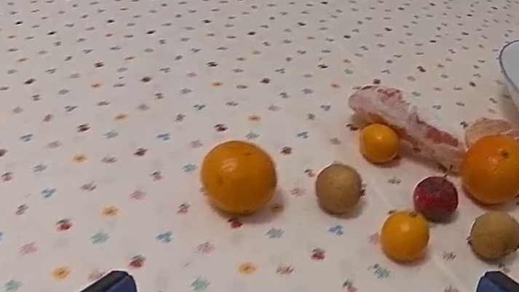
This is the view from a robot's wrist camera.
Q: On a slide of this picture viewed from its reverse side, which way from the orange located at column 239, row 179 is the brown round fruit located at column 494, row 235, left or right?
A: left
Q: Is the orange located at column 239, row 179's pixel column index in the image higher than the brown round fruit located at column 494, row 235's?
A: no
